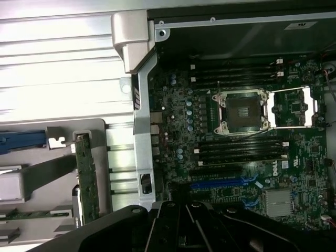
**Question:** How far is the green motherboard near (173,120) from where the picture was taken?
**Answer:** Roughly 349 mm

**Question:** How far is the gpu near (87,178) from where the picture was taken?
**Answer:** Roughly 311 mm

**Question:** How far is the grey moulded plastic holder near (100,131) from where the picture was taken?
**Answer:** Roughly 363 mm

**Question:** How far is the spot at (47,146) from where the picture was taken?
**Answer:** Roughly 324 mm

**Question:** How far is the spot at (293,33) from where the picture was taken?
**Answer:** Roughly 260 mm

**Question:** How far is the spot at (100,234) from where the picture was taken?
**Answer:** Roughly 82 mm

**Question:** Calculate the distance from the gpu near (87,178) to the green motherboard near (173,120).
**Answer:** Roughly 163 mm

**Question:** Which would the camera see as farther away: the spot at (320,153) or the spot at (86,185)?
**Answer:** The spot at (320,153)

